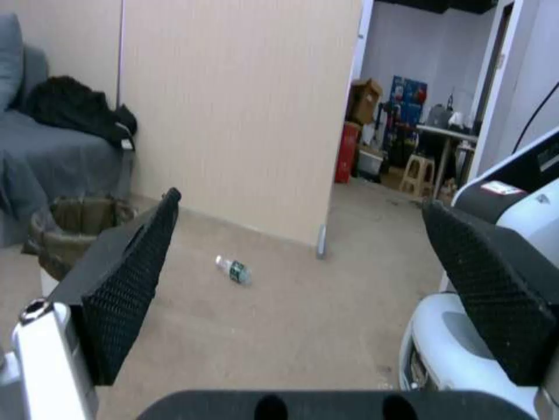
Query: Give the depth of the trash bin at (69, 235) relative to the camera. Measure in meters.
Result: 0.666 meters
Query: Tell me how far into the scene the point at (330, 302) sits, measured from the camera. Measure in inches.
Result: 48.3 inches
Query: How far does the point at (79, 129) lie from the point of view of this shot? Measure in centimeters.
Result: 142.7 centimeters
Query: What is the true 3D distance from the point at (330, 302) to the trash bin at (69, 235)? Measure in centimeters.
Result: 93.8 centimeters
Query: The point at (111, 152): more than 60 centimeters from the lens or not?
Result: yes
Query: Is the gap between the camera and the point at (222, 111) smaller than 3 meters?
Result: yes
